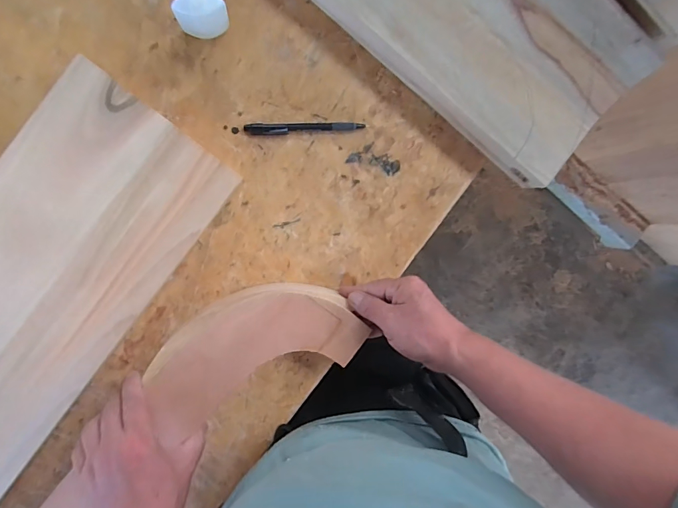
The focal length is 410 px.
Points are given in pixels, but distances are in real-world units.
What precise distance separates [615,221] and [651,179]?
0.189 metres

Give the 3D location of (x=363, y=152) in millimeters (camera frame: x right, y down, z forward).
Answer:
(29, -120, 486)

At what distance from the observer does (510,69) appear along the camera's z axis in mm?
464

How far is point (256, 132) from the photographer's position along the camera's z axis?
457 mm

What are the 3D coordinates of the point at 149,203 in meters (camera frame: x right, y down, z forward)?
(-0.192, -0.052, 0.407)

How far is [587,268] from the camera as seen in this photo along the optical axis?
58.11 inches

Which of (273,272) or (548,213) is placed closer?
(273,272)

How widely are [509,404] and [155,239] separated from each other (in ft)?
1.207

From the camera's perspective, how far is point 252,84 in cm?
45.3

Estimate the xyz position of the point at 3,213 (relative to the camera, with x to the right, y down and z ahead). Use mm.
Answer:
(-307, -37, 363)

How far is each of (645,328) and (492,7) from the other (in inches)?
61.20

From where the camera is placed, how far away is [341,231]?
1.616 feet

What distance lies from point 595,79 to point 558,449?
0.391 m

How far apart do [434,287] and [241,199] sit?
3.312 ft

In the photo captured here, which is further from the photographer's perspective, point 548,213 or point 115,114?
point 548,213

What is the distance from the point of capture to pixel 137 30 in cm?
42.7

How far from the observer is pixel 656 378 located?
160.2cm

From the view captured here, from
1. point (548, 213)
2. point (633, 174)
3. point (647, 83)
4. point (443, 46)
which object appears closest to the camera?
point (443, 46)

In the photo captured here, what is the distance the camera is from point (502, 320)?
55.84 inches

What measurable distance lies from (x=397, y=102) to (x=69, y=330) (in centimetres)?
43.6

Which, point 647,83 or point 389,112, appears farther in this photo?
point 647,83

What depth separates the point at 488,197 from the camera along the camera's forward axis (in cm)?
136.6

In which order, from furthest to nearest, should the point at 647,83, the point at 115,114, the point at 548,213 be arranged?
1. the point at 548,213
2. the point at 647,83
3. the point at 115,114
